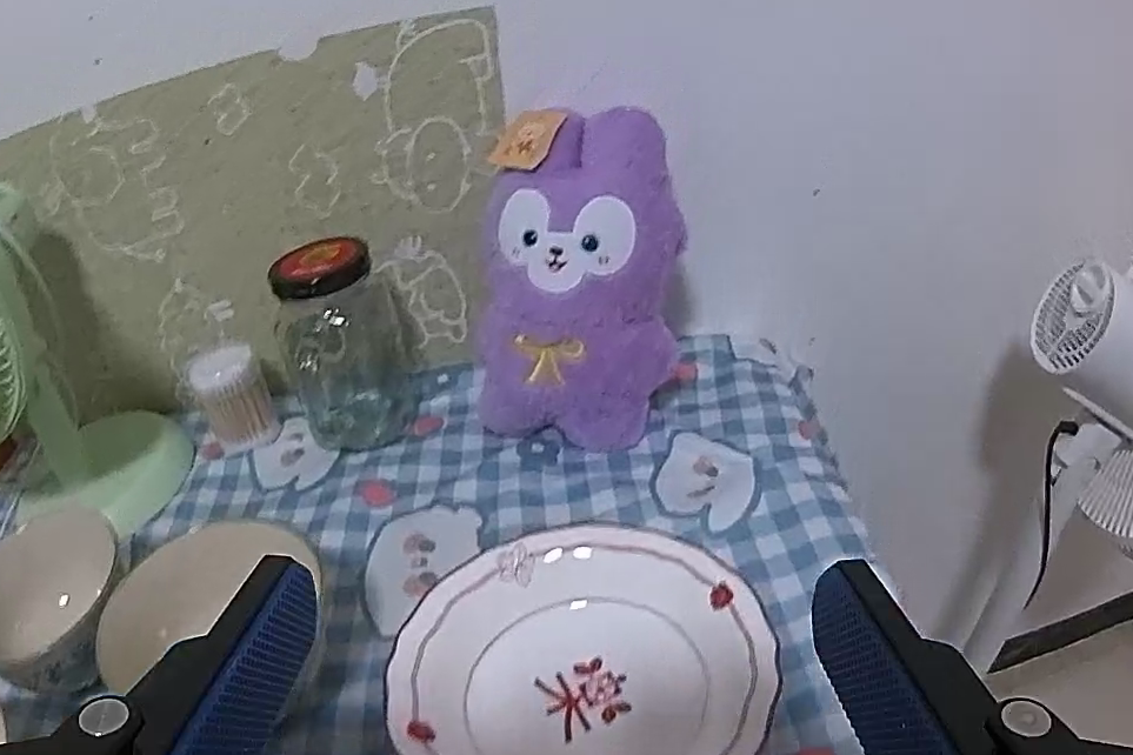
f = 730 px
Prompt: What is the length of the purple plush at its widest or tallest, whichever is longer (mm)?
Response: ~217 mm

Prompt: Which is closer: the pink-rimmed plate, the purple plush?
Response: the pink-rimmed plate

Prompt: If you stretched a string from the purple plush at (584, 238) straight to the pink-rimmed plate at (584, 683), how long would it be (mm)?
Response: ~260 mm

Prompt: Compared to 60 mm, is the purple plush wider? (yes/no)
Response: yes

